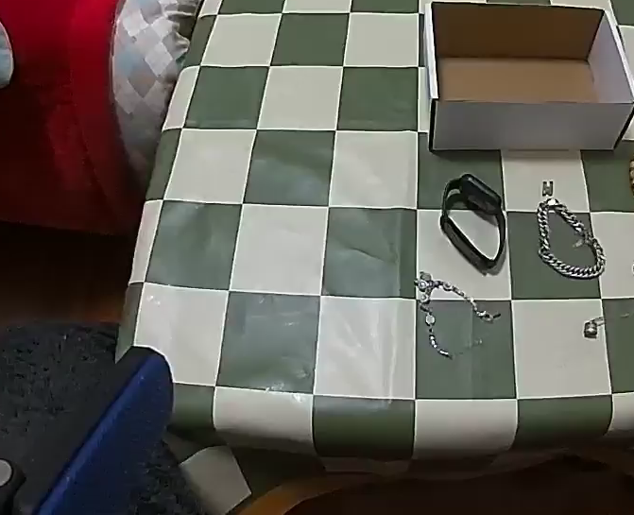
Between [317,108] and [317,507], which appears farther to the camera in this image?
[317,507]

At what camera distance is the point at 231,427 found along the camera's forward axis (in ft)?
1.388

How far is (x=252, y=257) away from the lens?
18.70 inches

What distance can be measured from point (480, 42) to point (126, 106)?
1.272ft

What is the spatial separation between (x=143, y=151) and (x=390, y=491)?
1.845ft

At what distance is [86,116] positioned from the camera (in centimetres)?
61.6

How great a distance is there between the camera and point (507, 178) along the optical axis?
0.478 m

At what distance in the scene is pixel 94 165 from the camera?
26.45 inches

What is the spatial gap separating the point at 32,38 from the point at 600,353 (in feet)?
2.122

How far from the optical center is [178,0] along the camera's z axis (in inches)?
25.16

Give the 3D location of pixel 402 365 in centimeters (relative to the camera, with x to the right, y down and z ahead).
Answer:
(6.2, 8.1, 42.4)

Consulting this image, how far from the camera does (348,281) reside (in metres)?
0.457

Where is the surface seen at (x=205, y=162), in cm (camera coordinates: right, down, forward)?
(-10.3, -8.5, 51.9)

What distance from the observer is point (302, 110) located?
533 mm

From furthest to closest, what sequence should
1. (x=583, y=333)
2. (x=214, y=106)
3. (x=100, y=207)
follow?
1. (x=100, y=207)
2. (x=214, y=106)
3. (x=583, y=333)

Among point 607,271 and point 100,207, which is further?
point 100,207

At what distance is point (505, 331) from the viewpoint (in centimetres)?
42.5

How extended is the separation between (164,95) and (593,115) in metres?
0.443

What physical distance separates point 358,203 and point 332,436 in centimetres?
19.2

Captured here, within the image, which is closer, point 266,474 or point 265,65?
point 266,474

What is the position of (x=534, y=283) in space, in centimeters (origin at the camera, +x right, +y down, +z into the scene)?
(17.1, 2.3, 43.7)

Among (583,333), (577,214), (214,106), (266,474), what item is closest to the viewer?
(583,333)

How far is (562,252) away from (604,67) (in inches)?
7.50
